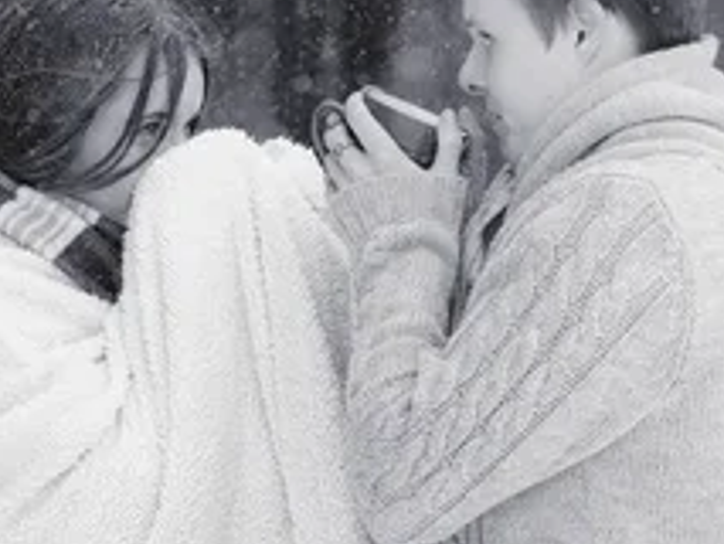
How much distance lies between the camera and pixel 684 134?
7.96ft

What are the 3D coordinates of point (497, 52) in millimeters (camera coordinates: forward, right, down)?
(2501, 142, -230)

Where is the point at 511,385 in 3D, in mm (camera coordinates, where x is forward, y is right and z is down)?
(2287, 144, 110)

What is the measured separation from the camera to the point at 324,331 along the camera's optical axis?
2.49m

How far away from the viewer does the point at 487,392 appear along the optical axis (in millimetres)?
2289

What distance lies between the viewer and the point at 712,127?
2459 mm

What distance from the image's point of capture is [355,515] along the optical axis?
2438 mm

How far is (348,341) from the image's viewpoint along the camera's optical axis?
8.24ft

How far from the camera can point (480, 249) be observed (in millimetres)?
2530

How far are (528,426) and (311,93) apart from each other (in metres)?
7.46

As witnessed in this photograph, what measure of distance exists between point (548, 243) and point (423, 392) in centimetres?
19

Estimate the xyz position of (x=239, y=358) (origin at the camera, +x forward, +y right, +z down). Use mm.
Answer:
(2451, -128, 91)

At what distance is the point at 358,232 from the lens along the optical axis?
2.43 m

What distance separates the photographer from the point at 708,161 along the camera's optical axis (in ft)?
7.95
